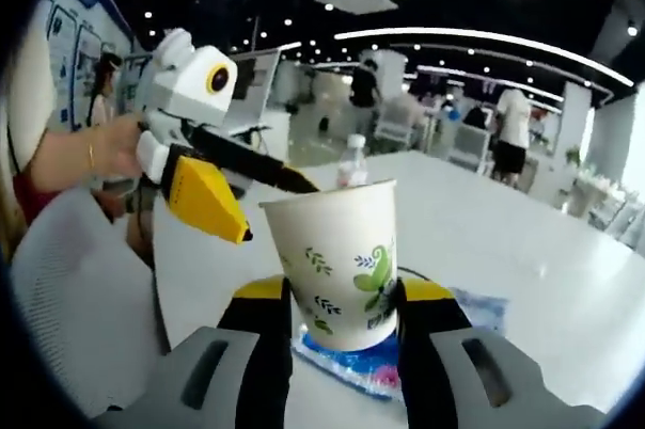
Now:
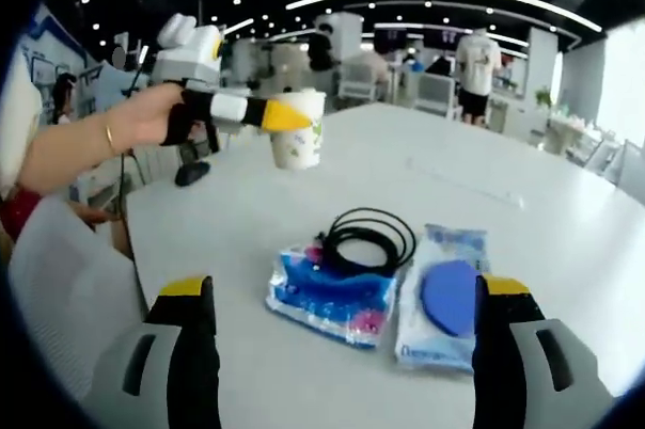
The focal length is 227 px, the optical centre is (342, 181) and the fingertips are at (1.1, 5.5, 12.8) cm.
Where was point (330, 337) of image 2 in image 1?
[351, 386]
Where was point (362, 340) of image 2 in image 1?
[380, 392]
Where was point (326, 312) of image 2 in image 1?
[350, 362]
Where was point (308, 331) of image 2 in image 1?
[331, 378]
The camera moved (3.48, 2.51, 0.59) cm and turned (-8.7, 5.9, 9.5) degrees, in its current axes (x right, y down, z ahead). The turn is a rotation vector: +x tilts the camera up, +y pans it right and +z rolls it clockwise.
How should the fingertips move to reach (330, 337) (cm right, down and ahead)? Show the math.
Match in image 1: (351, 386)
Lens distortion: too large to triangulate
Depth by eye ~ 18.9 cm
Right of the camera ~ -1.2 cm
Down from the camera ~ 15.8 cm
From the fingertips = (right, down, depth) - fingertips = (-1.2, 15.8, 18.9) - (1.1, 5.5, 12.8) = (-2.3, 10.3, 6.1) cm
Between the fingers? no
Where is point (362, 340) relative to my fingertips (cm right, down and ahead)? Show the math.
Match in image 1: (380, 392)
Lens distortion: too large to triangulate
Depth by eye ~ 18.1 cm
Right of the camera ~ 1.9 cm
Down from the camera ~ 15.6 cm
From the fingertips = (right, down, depth) - fingertips = (1.9, 15.6, 18.1) - (1.1, 5.5, 12.8) = (0.8, 10.1, 5.3) cm
Between the fingers? no
